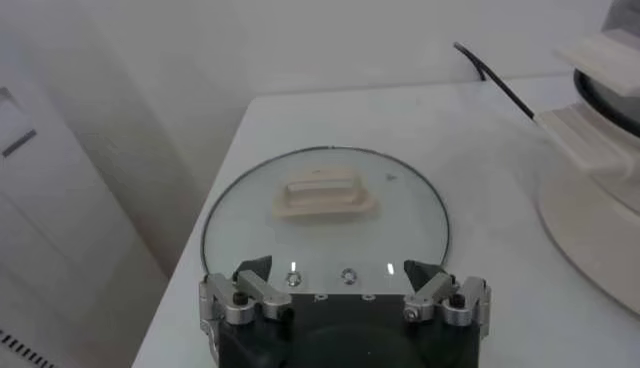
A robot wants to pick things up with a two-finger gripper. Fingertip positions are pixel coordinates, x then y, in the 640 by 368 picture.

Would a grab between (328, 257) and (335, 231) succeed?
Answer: No

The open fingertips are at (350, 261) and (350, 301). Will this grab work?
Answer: Yes

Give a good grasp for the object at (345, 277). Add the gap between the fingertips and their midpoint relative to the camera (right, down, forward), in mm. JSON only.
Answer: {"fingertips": [[347, 265], [351, 297]], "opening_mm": 35, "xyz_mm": [26, 89, 309]}

